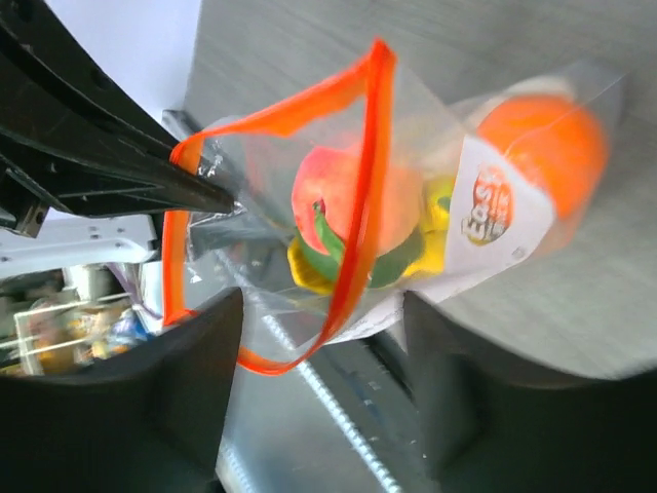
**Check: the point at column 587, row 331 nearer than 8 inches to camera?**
Nope.

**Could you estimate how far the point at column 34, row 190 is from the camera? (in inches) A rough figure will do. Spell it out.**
Seven inches.

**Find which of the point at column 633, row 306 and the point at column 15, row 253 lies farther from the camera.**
The point at column 15, row 253.

